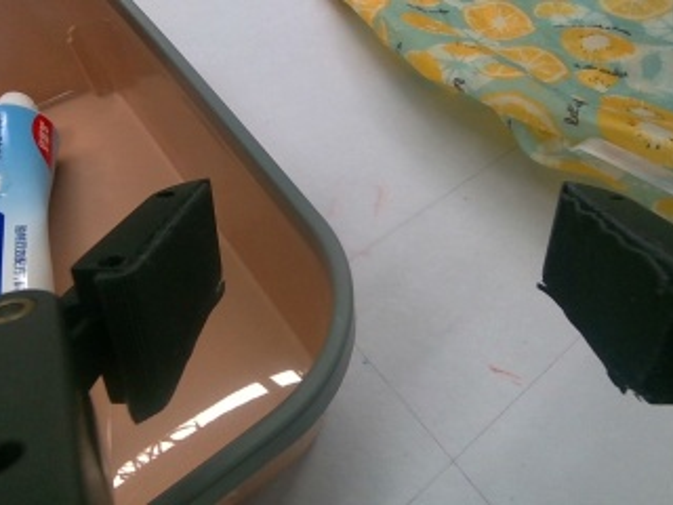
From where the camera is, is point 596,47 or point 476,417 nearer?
point 476,417

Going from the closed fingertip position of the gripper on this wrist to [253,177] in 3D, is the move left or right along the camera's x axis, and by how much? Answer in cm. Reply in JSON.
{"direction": "left", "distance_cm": 3.4}

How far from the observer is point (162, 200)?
0.314ft

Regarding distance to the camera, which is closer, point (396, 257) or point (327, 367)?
point (327, 367)

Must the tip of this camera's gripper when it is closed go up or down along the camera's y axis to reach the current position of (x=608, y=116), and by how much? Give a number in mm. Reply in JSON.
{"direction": "up", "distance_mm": 51}

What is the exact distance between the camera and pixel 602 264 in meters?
0.084

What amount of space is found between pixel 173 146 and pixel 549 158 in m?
0.176

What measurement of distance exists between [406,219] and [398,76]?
0.114 m

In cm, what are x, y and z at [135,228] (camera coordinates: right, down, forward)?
(-3.7, -0.4, 8.6)

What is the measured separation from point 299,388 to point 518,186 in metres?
0.190

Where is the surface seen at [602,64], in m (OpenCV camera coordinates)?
(0.160, -0.113, 0.266)

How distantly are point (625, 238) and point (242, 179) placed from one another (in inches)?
4.44

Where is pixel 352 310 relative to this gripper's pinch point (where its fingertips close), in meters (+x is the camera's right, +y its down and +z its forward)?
(-0.005, 0.018, 0.001)

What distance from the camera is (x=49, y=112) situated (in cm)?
27.0

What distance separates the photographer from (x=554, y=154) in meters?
0.199

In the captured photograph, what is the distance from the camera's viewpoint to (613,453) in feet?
0.557

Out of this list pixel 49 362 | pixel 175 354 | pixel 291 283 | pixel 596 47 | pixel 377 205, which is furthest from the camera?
pixel 596 47

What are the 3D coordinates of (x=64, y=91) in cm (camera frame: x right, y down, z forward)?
(-16.0, -9.5, 27.3)

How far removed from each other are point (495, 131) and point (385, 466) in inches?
7.59

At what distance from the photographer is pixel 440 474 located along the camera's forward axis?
0.551 ft

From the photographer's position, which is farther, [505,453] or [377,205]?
[377,205]

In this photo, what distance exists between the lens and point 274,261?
16.9cm

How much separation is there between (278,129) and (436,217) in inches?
4.16

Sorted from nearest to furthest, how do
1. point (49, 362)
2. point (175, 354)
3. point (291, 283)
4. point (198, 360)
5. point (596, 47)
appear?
1. point (49, 362)
2. point (175, 354)
3. point (291, 283)
4. point (198, 360)
5. point (596, 47)

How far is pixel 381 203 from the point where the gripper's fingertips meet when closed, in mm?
132

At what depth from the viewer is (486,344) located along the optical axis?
0.195 meters

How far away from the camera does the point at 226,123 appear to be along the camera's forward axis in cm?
14.0
